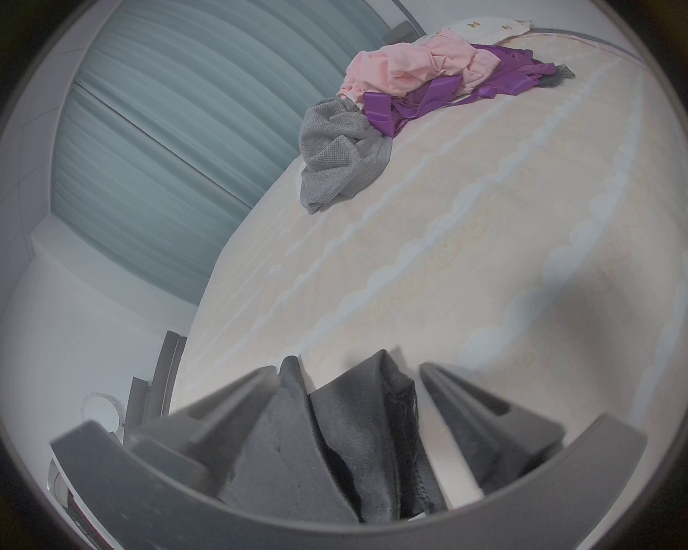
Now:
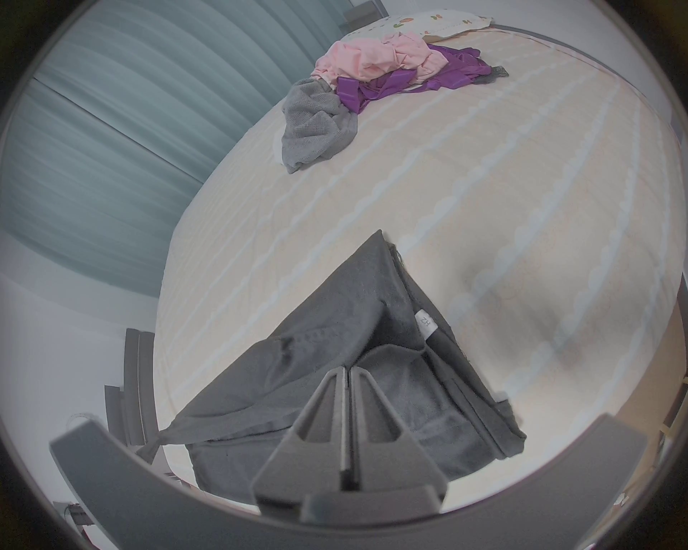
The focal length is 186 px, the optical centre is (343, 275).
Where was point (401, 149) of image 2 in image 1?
[449, 185]
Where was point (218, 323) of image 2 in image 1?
[218, 374]
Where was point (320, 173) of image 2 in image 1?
[337, 218]
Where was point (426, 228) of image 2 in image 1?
[481, 358]
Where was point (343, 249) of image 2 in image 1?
[339, 352]
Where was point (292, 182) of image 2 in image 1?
[309, 225]
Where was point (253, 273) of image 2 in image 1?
[251, 335]
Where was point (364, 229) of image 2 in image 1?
[373, 328]
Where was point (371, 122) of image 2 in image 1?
[408, 146]
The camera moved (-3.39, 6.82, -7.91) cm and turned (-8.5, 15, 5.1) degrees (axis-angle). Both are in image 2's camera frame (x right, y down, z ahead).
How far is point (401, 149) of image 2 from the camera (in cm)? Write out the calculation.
Match in image 1: (449, 185)
Lens distortion: too large to triangulate
Estimated depth: about 21.5 cm
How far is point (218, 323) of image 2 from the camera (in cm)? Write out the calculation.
Match in image 1: (218, 374)
Lens distortion: too large to triangulate
Estimated depth: about 30.7 cm
